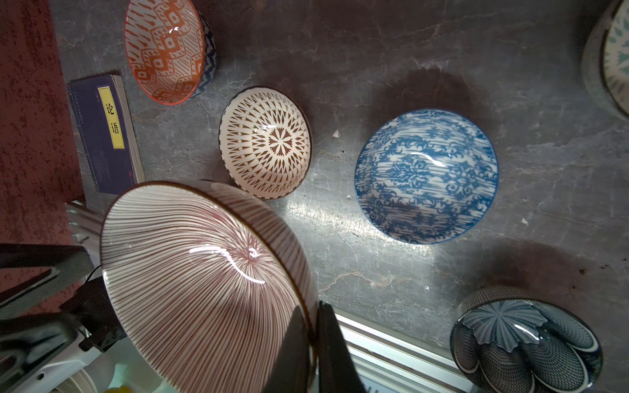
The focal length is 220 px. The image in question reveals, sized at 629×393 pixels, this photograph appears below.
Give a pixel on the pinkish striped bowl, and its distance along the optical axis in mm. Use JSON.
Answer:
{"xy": [203, 272], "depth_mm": 145}

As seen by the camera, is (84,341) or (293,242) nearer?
(293,242)

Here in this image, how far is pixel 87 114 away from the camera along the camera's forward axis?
1.254 feet

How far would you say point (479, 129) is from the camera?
0.178 meters

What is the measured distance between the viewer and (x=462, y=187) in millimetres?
219

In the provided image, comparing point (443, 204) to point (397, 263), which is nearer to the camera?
point (443, 204)

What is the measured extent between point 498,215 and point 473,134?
11.0 centimetres

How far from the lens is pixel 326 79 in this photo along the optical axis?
25.7 centimetres

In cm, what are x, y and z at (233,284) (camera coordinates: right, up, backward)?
(-5.2, -5.8, -15.0)

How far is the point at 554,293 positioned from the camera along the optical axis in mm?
241

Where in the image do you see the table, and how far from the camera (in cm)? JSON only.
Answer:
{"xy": [374, 51], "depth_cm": 23.5}

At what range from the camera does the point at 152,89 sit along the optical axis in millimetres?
279

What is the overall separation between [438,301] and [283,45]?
13.95 inches

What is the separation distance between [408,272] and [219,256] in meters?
0.241

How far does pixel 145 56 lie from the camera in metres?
0.281

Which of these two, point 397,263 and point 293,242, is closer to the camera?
point 293,242

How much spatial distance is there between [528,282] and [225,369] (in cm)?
31.6

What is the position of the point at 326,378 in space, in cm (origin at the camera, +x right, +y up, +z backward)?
(0.4, -4.8, -6.1)

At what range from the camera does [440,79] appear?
0.734 ft
